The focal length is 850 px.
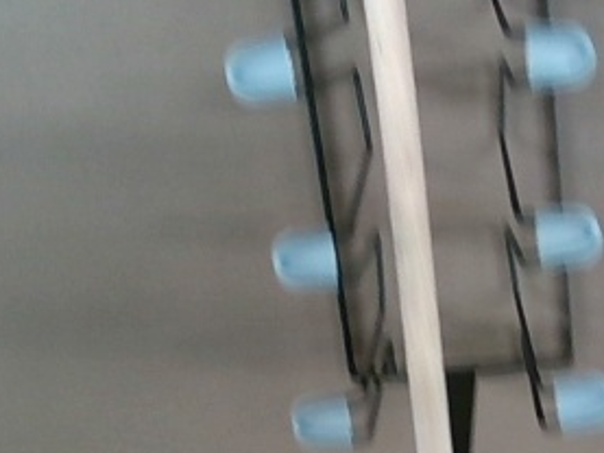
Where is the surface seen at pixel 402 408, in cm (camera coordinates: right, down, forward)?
(6.1, 11.1, 50.5)

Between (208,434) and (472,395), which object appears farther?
(208,434)

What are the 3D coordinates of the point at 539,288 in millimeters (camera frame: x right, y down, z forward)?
(135, 35, 470)

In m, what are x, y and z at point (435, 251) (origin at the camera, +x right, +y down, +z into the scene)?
(0.076, 0.014, 0.478)

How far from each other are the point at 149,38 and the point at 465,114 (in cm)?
17.4

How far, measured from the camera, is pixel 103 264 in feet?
1.718

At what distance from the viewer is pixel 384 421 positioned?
1.671 feet

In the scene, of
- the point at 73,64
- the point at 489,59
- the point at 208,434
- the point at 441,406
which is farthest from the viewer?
the point at 208,434

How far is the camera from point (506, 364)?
0.482 m

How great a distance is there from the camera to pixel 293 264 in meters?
0.336

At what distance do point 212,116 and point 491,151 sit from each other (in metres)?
0.155

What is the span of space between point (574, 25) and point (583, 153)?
67 millimetres

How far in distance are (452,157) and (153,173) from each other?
0.555 feet

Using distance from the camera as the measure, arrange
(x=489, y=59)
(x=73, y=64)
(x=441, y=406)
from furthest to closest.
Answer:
1. (x=73, y=64)
2. (x=489, y=59)
3. (x=441, y=406)

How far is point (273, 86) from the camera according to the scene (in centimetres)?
32.6

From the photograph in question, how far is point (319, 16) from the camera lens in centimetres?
46.3

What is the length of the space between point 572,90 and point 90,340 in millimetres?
321

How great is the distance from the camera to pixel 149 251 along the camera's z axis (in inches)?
20.30

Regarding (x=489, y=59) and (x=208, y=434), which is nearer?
(x=489, y=59)

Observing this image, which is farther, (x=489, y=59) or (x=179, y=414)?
(x=179, y=414)

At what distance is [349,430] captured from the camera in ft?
1.185

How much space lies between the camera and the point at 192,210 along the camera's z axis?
1.654 feet

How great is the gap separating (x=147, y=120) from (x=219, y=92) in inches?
1.75
